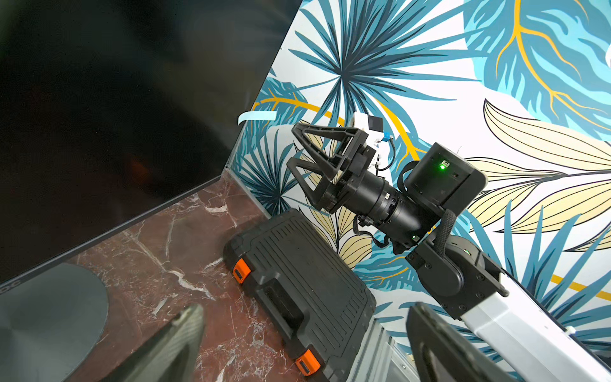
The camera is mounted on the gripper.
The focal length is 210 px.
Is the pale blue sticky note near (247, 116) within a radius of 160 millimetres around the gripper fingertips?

No

